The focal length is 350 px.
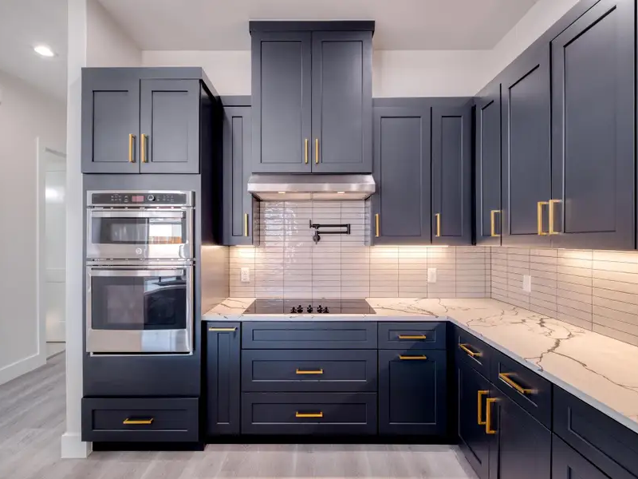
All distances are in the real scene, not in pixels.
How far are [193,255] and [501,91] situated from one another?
2081mm

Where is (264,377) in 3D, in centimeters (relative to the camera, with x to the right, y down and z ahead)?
(-35, 88, 223)

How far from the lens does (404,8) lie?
231 centimetres

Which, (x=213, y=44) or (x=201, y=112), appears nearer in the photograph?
(x=201, y=112)

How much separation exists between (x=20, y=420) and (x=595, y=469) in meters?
3.48

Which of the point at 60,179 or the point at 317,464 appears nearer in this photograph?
the point at 317,464

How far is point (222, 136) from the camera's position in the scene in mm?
2491

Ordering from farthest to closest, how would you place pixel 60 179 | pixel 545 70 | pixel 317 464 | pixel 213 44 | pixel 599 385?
pixel 60 179, pixel 213 44, pixel 317 464, pixel 545 70, pixel 599 385

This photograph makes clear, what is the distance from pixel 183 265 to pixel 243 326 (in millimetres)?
536

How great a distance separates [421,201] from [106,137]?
82.9 inches

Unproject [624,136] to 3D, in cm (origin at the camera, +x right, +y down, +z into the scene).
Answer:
(105, -36, 123)

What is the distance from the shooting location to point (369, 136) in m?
2.44

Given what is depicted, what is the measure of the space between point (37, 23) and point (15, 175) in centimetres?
160

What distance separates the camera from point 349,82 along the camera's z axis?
2426 millimetres

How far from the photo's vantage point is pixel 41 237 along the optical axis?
12.0 feet

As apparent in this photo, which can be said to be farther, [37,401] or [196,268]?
[37,401]

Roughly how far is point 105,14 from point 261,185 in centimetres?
155

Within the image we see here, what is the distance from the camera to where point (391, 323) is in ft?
7.35

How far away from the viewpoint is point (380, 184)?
2516mm

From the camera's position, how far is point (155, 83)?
6.98ft

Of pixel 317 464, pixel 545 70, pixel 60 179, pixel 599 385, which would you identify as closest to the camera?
pixel 599 385

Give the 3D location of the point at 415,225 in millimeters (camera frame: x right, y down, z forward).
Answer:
(688, -100, 2523)

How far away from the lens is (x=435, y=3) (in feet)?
7.43
